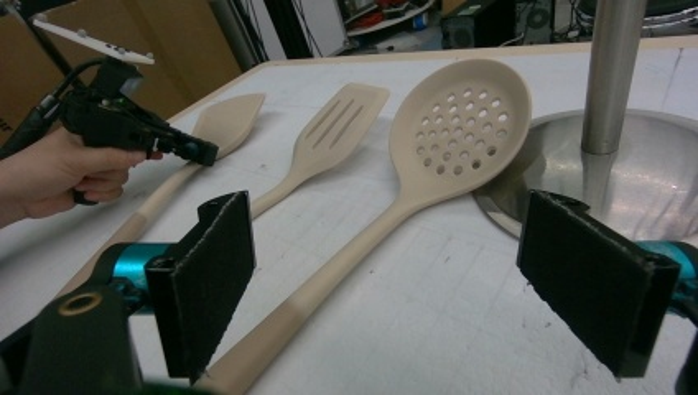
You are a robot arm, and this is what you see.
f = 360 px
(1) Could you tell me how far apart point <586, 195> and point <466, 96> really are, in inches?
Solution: 4 in
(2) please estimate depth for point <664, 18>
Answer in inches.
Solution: 33 in
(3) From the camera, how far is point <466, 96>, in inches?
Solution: 10 in
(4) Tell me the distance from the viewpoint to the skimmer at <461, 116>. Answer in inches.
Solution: 10 in
